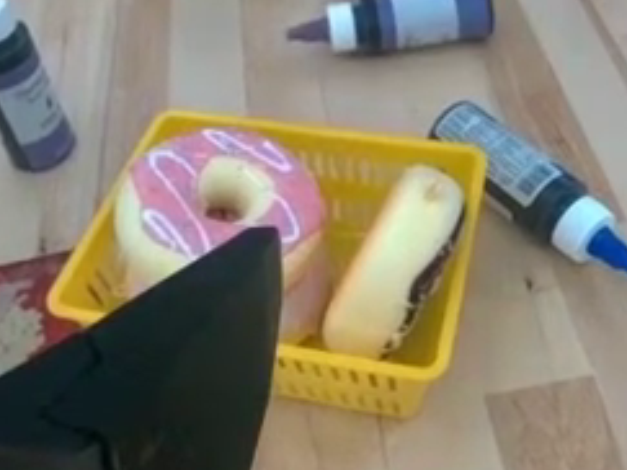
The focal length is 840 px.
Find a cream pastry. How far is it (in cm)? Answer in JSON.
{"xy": [390, 256], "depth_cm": 30.0}
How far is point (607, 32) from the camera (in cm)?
51.7
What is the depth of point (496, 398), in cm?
34.1
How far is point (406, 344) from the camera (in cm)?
32.8
